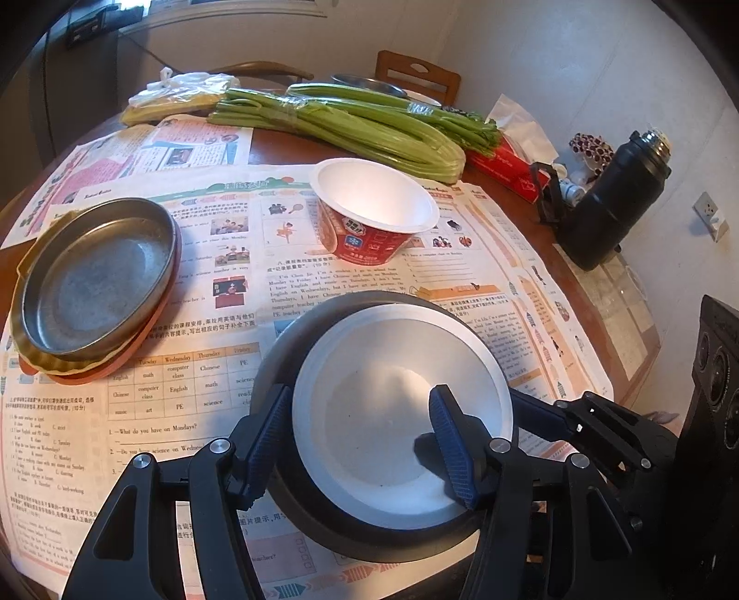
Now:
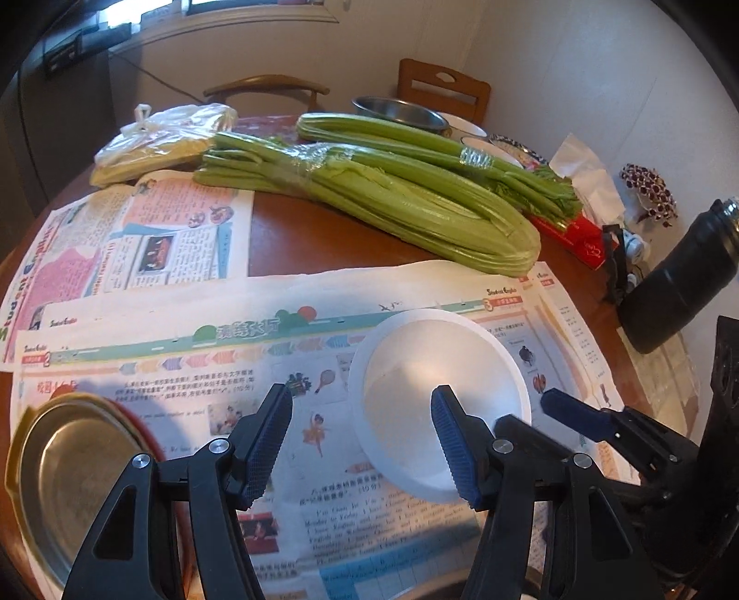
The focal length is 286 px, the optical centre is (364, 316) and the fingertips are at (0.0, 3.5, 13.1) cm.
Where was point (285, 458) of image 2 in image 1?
[262, 243]
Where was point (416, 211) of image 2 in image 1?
[369, 133]
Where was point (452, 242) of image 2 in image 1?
[395, 154]
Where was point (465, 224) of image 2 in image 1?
[405, 142]
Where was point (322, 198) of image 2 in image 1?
[303, 129]
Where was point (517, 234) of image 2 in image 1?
[444, 149]
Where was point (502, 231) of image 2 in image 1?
[432, 147]
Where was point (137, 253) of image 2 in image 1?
[164, 156]
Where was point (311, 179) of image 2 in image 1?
[295, 116]
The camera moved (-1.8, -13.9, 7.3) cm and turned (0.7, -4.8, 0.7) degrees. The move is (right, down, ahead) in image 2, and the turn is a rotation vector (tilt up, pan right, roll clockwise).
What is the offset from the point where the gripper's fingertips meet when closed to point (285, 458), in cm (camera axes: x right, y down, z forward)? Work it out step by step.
Same point in image 1: (262, 243)
Lens distortion: too large to triangulate
Depth ≈ 14.9 cm
Right of the camera ≈ -4.7 cm
Down from the camera ≈ 8.4 cm
Offset = (right, down, depth) − fingertips = (-4.7, 8.4, 14.9) − (0.0, 3.5, 13.1) = (-4.7, 4.9, 1.8) cm
Between the fingers? no
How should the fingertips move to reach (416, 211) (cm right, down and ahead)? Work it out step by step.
Same point in image 1: (369, 133)
Lens distortion: too large to triangulate
Depth ≈ 24.2 cm
Right of the camera ≈ 4.6 cm
Down from the camera ≈ -9.4 cm
Offset = (right, down, depth) − fingertips = (4.6, -9.4, 24.2) − (0.0, 3.5, 13.1) = (4.6, -12.9, 11.1) cm
Between the fingers? no
